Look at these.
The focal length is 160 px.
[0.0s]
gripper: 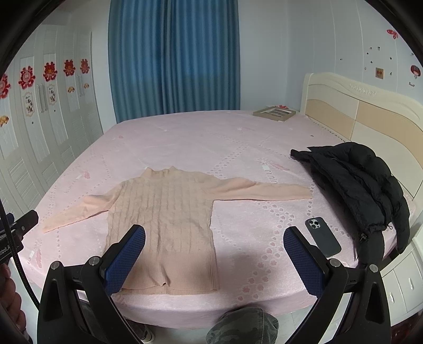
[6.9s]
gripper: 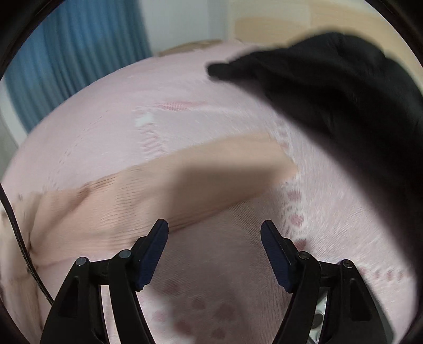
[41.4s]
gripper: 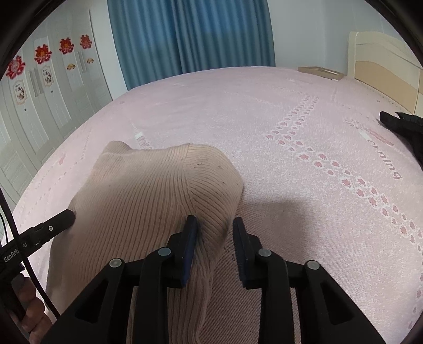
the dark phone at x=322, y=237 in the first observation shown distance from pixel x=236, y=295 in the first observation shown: 30 cm
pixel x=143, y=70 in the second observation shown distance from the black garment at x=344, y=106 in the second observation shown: 80 cm
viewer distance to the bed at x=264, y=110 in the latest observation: 36 cm
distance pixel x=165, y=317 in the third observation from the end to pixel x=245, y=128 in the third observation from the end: 118 cm
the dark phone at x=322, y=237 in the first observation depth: 39 cm
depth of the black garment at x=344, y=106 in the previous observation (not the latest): 11 cm
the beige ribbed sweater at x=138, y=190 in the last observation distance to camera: 15 cm
